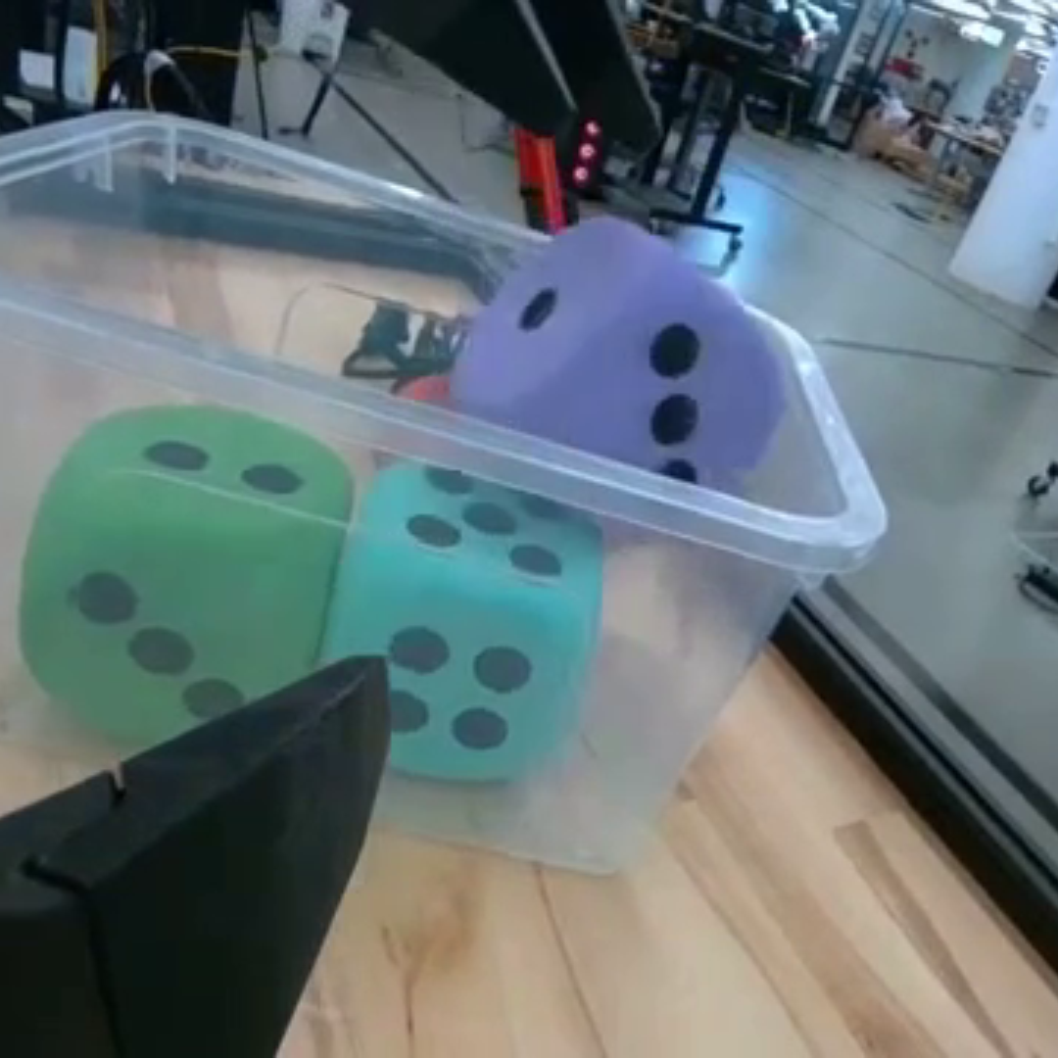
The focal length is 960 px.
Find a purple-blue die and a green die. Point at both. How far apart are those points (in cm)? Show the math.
Purple-blue die: at (612, 362), depth ~ 27.5 cm
Green die: at (183, 556), depth ~ 23.7 cm
Difference in the image plane ~ 11.9 cm
Depth difference = 27.5 - 23.7 = 3.8 cm
Distance = sqrt(difference in the image plane**2 + depth difference**2) = sqrt(11.9**2 + 3.8**2) = 12.5 cm
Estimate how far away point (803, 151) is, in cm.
609.6
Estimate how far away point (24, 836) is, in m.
0.06
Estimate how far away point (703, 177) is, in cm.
500.9
